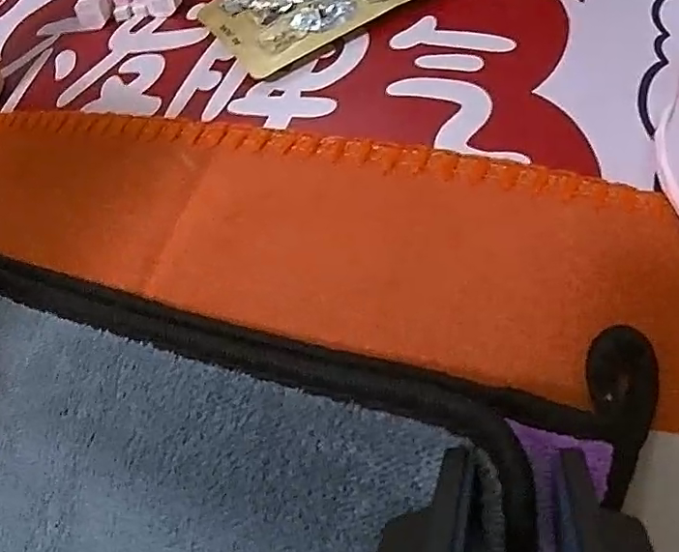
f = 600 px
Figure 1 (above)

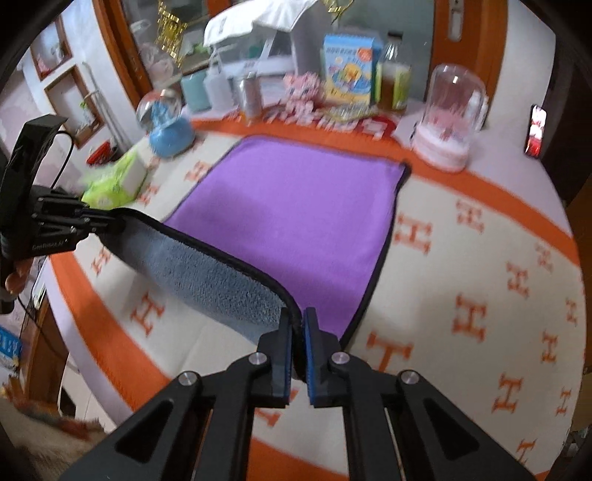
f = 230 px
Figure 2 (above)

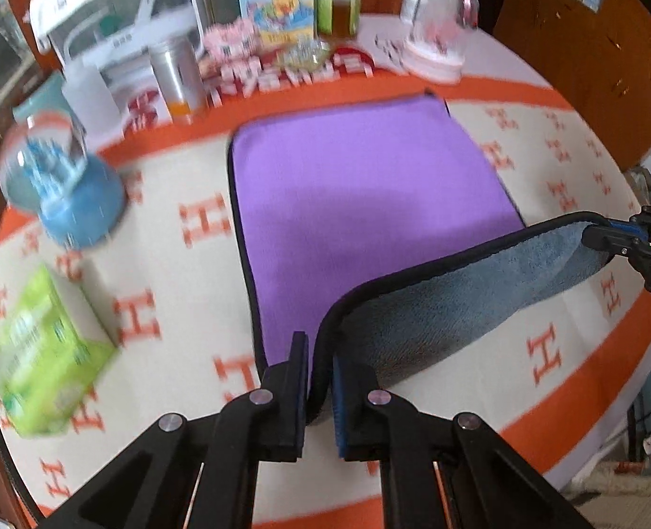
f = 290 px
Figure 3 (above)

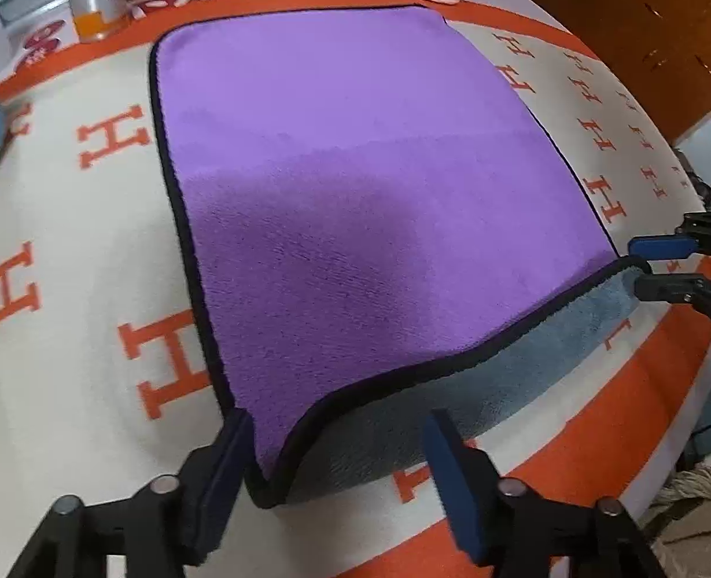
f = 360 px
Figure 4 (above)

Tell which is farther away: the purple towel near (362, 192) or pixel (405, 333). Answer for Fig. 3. The purple towel near (362, 192).
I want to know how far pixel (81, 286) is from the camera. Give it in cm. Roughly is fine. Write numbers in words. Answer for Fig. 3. Twenty-two centimetres.
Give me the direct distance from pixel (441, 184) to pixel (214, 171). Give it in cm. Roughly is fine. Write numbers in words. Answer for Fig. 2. Thirty-six centimetres.
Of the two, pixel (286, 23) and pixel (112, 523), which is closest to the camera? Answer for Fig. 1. Pixel (112, 523).
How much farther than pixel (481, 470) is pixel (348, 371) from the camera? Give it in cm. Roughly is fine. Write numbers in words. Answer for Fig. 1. Two centimetres.
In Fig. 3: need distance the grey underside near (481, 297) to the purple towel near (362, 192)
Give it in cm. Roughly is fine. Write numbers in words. Fifteen centimetres.
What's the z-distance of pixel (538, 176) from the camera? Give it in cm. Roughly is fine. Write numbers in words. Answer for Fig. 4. Twenty-three centimetres.
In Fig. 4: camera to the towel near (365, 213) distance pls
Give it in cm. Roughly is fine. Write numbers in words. Eighteen centimetres.
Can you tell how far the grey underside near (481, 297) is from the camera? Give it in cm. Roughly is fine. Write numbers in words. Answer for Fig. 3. Sixteen centimetres.
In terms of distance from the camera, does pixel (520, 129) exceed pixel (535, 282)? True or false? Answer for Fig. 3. True.
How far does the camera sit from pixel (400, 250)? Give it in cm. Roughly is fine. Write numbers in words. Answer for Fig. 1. Seventeen centimetres.
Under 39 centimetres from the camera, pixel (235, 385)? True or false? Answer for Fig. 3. True.
